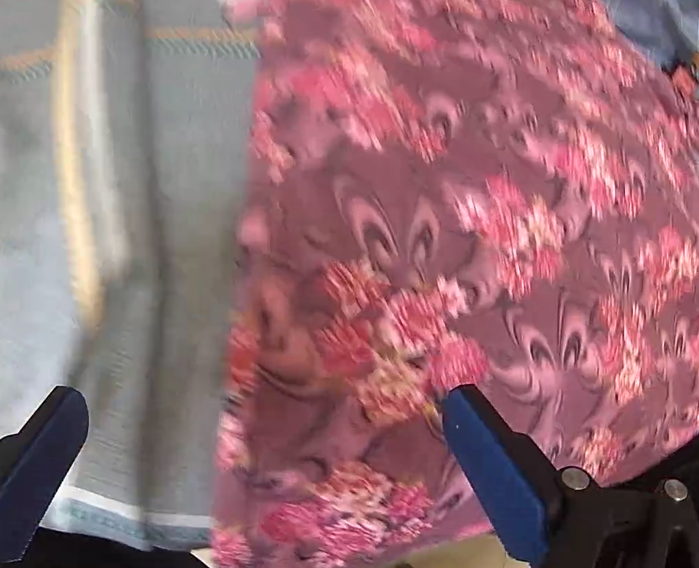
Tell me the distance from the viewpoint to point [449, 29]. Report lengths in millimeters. Approximately 212 mm.
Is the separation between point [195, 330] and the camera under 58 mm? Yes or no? No.
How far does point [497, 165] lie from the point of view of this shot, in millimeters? Approximately 193 mm.
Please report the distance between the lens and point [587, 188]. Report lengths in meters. Approximately 0.213 m.
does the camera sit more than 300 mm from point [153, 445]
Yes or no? No.
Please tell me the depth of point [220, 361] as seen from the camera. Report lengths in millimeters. Approximately 141 mm.
